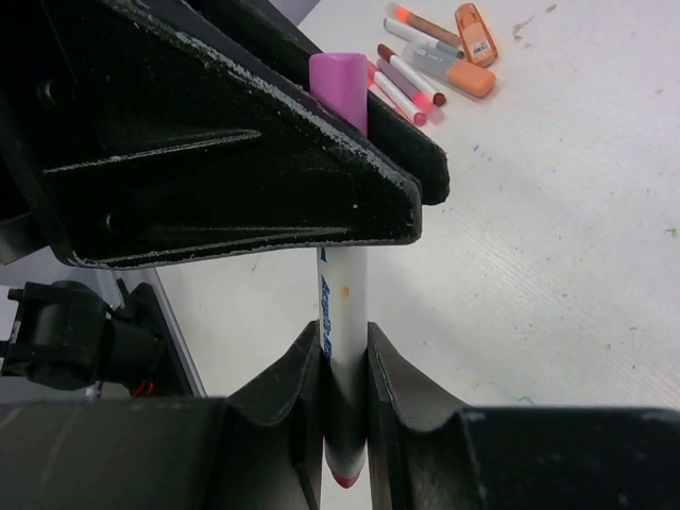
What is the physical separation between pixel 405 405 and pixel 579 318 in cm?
24.8

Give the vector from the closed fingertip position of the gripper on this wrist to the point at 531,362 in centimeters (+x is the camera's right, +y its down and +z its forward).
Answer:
(12.6, 5.1, 13.4)

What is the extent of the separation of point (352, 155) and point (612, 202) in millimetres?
285

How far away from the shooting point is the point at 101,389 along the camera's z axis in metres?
0.44

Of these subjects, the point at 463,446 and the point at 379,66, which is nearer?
the point at 463,446

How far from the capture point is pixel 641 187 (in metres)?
0.29

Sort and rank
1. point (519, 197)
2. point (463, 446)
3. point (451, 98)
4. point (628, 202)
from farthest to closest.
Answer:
point (451, 98) → point (519, 197) → point (628, 202) → point (463, 446)

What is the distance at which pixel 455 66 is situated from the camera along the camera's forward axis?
1.269 feet

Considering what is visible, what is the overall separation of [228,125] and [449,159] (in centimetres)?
31.8

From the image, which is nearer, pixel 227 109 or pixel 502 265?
pixel 227 109

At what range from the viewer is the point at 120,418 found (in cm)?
3.3

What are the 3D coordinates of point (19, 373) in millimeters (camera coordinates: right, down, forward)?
(-270, 92, 339)

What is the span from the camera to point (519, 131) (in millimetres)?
349

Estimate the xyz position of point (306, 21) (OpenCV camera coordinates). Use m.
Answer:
(-0.057, -0.327, 0.565)

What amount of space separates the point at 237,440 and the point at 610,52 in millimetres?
413

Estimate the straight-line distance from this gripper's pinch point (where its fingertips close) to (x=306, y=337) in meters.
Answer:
0.03

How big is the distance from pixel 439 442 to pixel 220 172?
0.230ft

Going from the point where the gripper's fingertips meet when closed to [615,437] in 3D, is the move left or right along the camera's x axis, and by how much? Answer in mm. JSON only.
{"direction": "right", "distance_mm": 22}

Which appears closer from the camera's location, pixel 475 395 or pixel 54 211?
pixel 54 211

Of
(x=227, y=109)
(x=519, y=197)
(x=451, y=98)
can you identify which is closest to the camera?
(x=227, y=109)

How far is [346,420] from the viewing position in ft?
0.38

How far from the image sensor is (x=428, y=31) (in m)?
0.43

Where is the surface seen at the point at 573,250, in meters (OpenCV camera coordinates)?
(0.160, -0.008, 0.295)

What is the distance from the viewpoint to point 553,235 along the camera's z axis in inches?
12.04

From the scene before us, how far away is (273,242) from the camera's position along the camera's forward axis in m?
0.09

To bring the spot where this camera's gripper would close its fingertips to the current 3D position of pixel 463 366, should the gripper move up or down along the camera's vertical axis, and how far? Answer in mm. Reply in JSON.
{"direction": "down", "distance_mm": 58}

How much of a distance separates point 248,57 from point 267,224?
3.3cm
